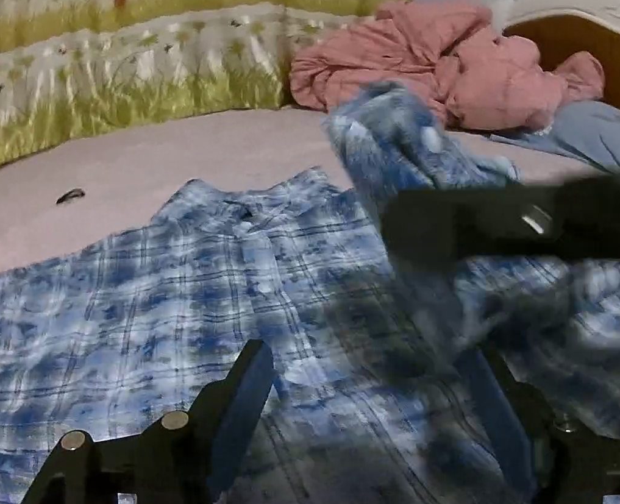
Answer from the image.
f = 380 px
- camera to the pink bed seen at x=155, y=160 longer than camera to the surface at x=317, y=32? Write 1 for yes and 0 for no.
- 0
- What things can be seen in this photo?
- A blue plaid shirt on a pinkish bed, a crumpled pink cloth, some blue fabric, a patterned curtain-like cloth, a small dark item and black gripper parts.
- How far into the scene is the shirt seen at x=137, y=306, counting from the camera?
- 0.27 m.
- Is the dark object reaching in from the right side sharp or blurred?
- Blurred
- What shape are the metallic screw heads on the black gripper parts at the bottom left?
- Round
